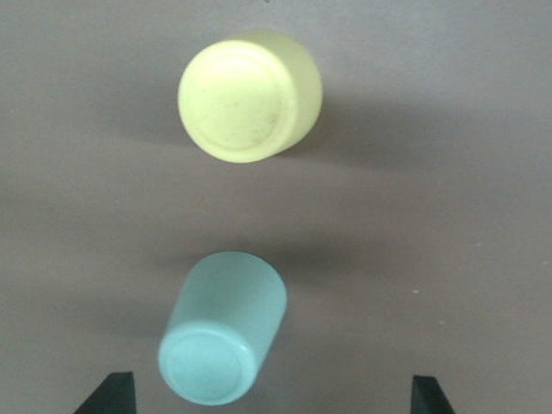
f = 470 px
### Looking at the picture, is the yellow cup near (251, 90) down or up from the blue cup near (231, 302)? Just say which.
Up.

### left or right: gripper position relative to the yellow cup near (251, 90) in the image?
Right.

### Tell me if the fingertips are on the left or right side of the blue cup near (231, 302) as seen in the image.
Right.

